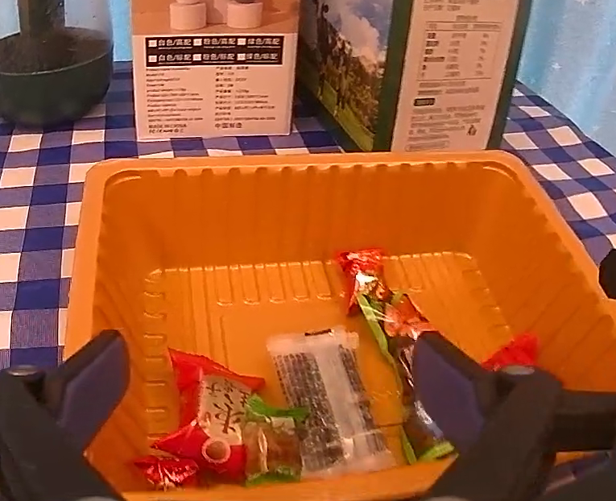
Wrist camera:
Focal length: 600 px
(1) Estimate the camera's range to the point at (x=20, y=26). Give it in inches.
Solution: 17.7
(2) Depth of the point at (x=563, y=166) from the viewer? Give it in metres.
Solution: 0.526
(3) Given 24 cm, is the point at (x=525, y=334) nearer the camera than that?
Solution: No.
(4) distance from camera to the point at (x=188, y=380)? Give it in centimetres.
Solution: 27.8
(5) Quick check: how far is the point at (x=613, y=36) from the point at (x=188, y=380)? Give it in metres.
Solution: 0.792
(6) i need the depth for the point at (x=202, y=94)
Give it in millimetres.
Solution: 482
